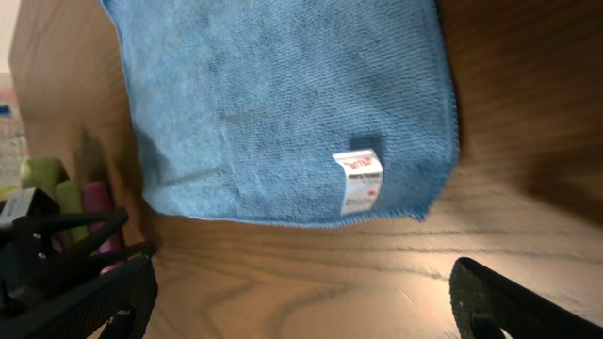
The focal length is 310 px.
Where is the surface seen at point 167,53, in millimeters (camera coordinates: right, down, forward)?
(-110, -97, 255)

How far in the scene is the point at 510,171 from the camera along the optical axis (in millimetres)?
116

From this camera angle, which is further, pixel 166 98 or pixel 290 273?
pixel 166 98

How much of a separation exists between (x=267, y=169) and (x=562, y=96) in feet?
0.483

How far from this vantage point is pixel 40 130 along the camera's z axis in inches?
24.72

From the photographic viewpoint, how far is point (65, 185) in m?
0.393

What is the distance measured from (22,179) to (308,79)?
439 mm

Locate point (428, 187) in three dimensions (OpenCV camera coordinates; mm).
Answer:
(54, 8, 127)

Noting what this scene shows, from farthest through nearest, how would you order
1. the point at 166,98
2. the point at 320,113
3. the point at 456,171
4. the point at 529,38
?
the point at 166,98
the point at 320,113
the point at 456,171
the point at 529,38

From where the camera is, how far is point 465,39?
0.119 metres

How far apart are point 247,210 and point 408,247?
111 mm

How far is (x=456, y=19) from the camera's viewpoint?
120 mm

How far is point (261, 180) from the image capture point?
0.669ft

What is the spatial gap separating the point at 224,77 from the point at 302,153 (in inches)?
3.33

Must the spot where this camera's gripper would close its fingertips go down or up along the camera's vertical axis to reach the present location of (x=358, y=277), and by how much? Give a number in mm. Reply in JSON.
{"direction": "down", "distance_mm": 25}

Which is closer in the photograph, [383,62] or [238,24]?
[383,62]

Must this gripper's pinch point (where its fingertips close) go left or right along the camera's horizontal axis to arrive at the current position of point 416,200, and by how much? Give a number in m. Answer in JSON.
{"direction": "right", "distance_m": 0.049}

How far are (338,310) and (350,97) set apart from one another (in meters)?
0.123

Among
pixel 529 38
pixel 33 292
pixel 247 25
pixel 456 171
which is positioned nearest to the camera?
pixel 529 38

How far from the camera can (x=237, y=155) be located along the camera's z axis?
213 millimetres

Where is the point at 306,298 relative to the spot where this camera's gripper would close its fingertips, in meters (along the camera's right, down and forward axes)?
(0.005, 0.049, 0.102)

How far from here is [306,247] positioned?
0.624 feet

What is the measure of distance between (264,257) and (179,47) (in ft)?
0.580

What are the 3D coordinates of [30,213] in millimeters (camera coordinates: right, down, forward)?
(-249, 42, 281)

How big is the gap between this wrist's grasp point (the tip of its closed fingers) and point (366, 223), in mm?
75

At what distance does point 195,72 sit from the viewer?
0.765 ft
